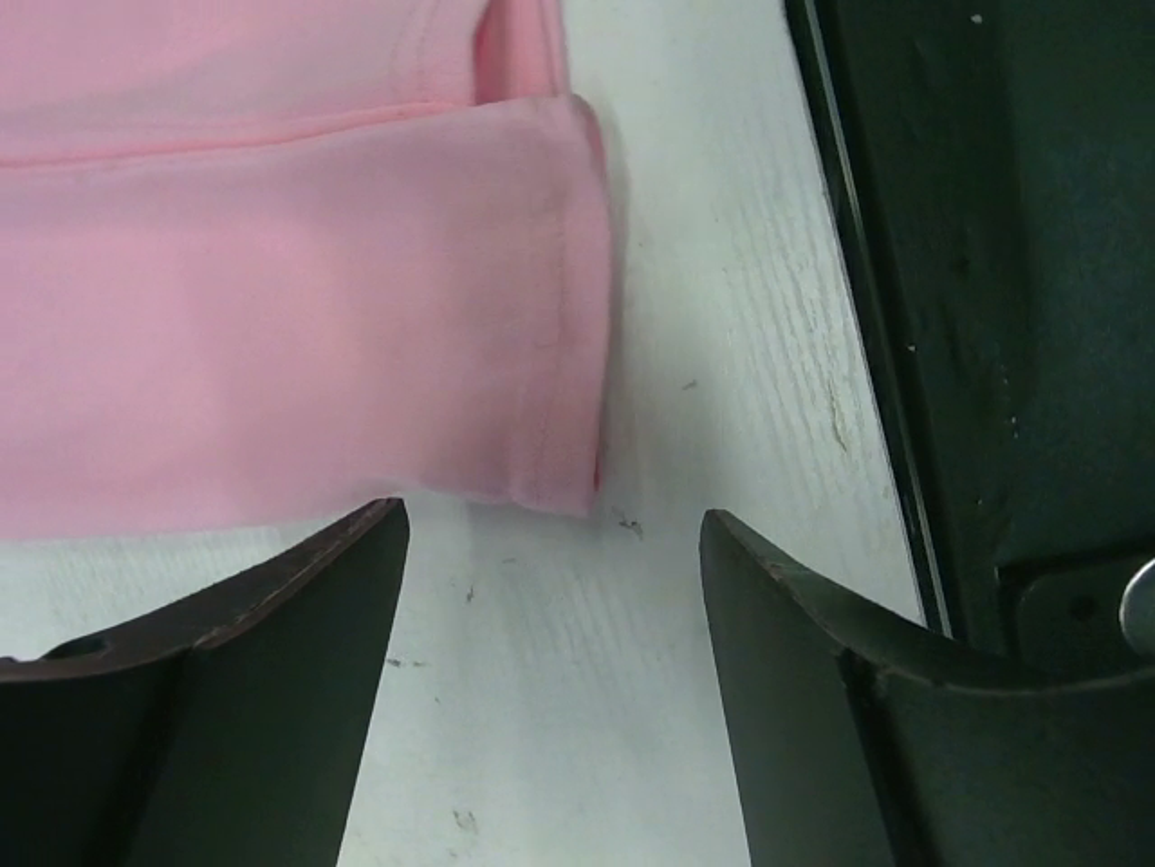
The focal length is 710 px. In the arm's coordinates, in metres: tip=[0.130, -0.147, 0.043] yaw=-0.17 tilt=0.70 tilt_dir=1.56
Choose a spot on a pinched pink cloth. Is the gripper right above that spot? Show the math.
Pinched pink cloth: at (307, 226)
Going straight down, the gripper lands at: (573, 482)
Error right in the picture: about -0.069 m
Error up in the picture: about 0.064 m
Picture right, in the arm's axes = (cos(yaw), sin(yaw)) = (cos(-0.17), sin(-0.17)) = (0.986, -0.169)
Picture up, in the arm's axes = (-sin(yaw), cos(yaw)) = (0.169, 0.986)
Move = error right * picture right + error up * picture up = -0.069 * (0.986, -0.169) + 0.064 * (0.169, 0.986) = (-0.057, 0.075) m
Goal = tip + move = (0.130, -0.147) + (-0.057, 0.075) = (0.073, -0.072) m
Distance to move = sqrt((-0.057)^2 + 0.075^2) = 0.094 m
Lined up (within 0.02 m)? 0.094 >= 0.02, so no
